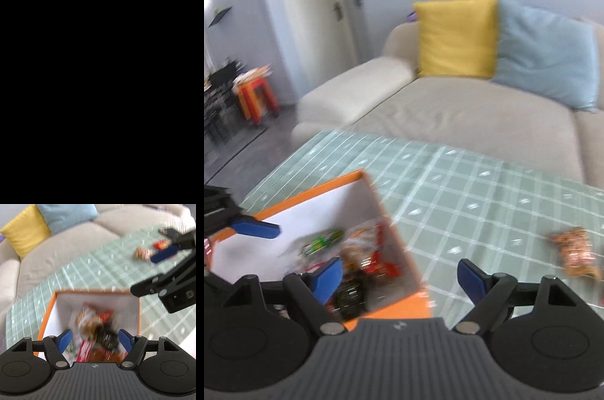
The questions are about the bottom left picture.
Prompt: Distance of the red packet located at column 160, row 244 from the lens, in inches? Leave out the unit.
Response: 14.9

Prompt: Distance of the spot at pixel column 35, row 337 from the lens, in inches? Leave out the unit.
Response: 13.5

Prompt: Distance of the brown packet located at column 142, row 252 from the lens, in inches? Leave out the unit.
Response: 14.8

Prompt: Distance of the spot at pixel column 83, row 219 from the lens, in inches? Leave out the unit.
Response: 28.2

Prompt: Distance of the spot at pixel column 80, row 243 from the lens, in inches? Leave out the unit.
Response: 21.9

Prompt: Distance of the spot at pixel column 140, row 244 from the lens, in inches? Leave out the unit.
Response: 17.1

